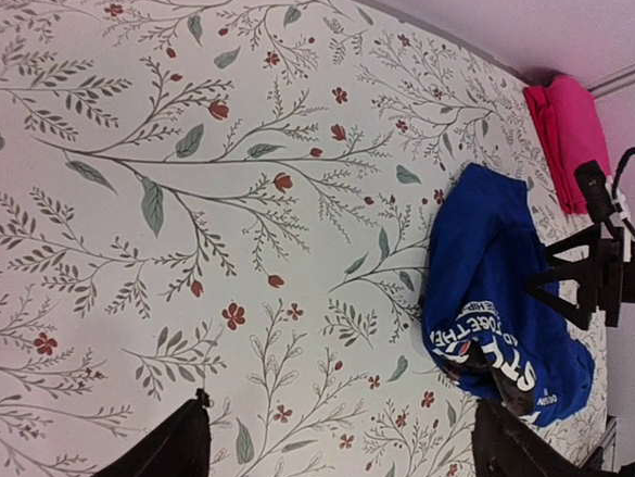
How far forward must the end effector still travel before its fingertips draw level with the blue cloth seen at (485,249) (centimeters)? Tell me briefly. The blue cloth is 25 centimeters ahead.
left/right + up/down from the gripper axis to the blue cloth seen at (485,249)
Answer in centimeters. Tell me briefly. Move the gripper 14 centimeters right and 8 centimeters down.
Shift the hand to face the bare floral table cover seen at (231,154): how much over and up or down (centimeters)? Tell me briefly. Shift it 8 centimeters left and 3 centimeters up.
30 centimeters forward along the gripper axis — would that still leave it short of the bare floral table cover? no
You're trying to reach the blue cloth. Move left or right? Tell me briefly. Right, no doubt.
